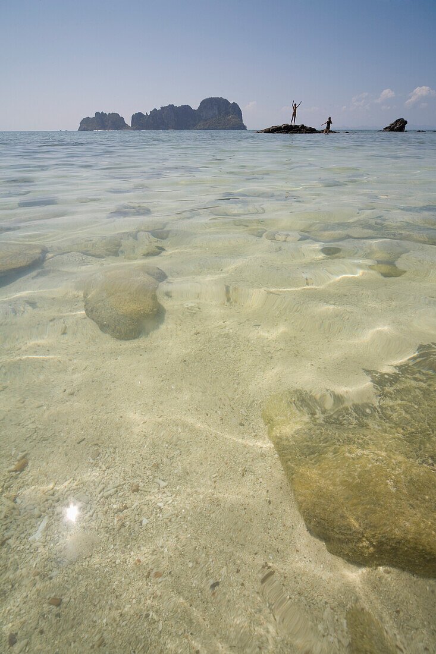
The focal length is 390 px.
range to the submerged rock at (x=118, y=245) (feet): 13
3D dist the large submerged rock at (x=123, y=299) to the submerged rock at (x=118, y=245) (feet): 5
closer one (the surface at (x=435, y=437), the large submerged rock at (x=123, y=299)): surface at (x=435, y=437)
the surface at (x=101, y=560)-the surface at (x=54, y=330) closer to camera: surface at (x=101, y=560)
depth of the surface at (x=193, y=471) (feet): 6
